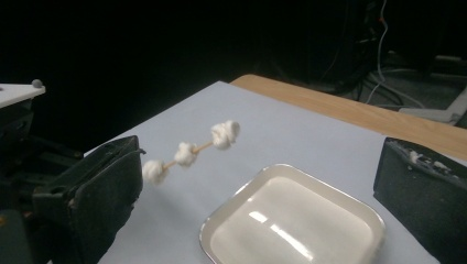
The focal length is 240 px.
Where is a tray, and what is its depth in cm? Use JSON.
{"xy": [351, 211], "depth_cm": 25.9}
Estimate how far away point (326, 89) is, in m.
1.460
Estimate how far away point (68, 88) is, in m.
0.720
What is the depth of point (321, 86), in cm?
147.3
